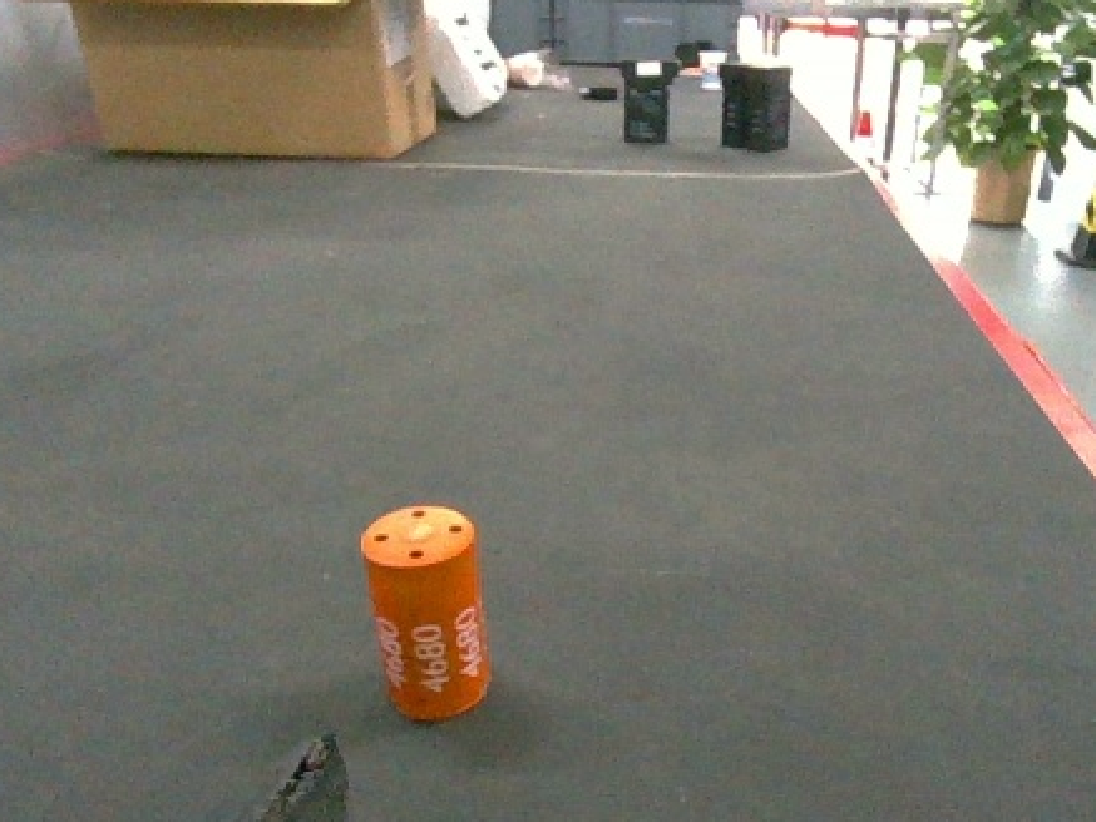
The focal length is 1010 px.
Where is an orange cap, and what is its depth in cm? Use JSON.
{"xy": [427, 612], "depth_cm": 39.2}
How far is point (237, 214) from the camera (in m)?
1.213
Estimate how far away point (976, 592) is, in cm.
50.9
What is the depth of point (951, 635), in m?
0.478
